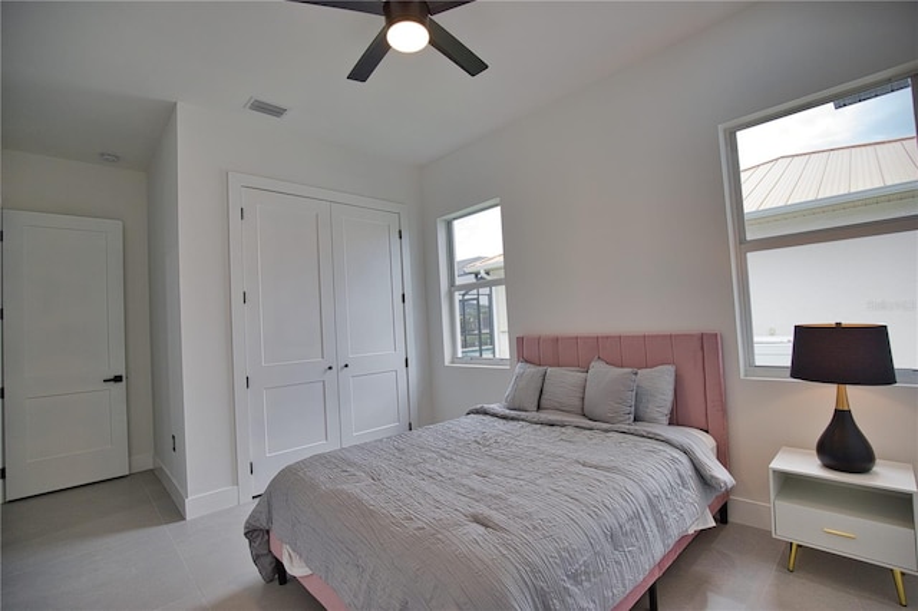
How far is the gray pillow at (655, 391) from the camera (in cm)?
253.1
